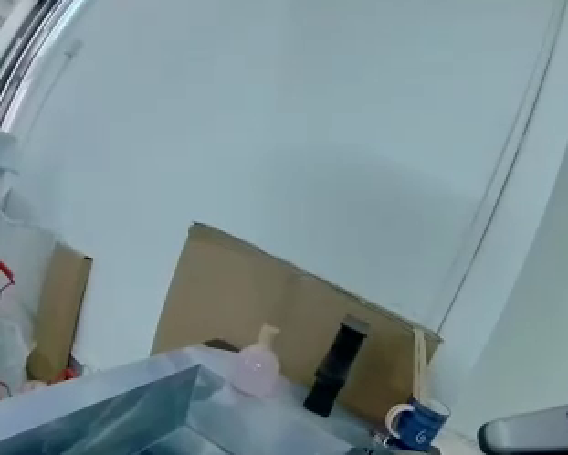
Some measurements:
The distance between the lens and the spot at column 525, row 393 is 48.2 centimeters.
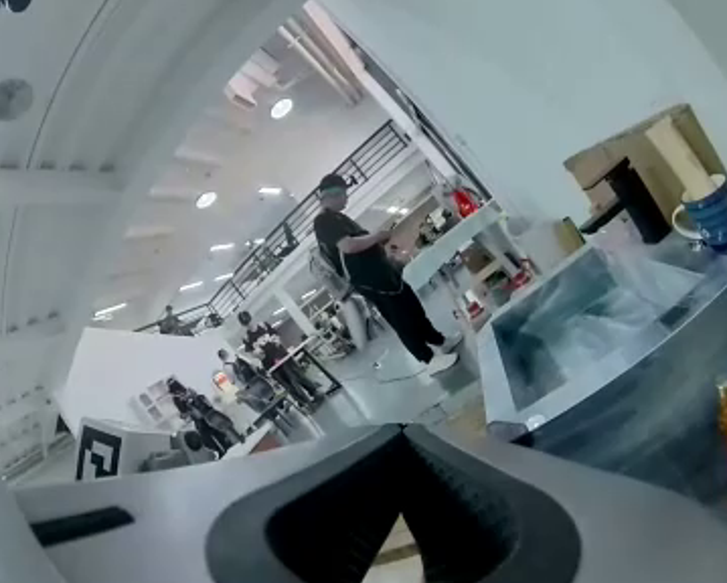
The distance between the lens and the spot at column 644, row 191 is 40.5 centimeters.
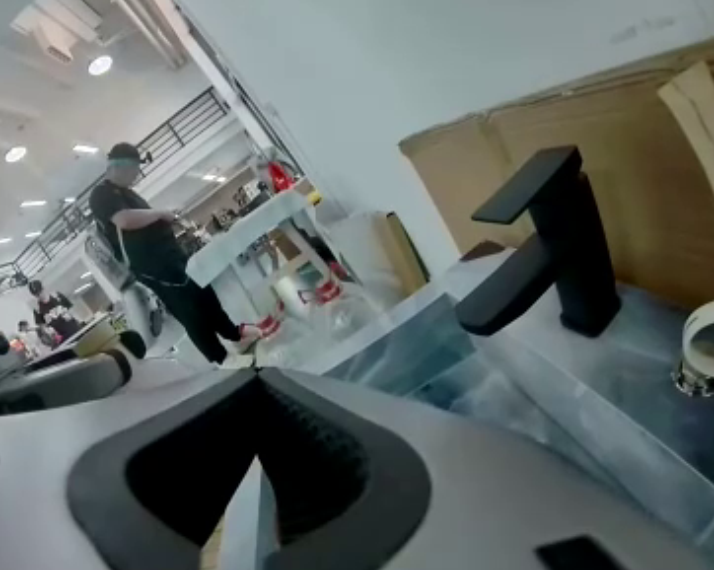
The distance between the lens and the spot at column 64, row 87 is 290.8 centimeters.
